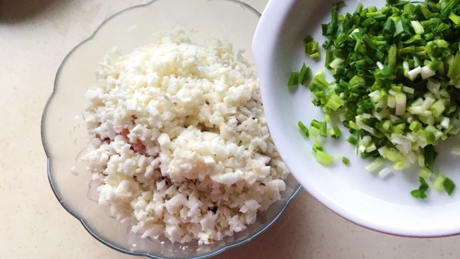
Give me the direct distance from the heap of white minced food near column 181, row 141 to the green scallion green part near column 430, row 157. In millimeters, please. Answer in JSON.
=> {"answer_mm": 175}
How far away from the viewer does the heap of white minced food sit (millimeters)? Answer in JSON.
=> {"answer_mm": 510}
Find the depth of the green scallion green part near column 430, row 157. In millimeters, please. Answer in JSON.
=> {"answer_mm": 477}
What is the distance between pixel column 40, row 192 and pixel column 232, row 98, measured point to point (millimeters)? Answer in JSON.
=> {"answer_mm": 200}
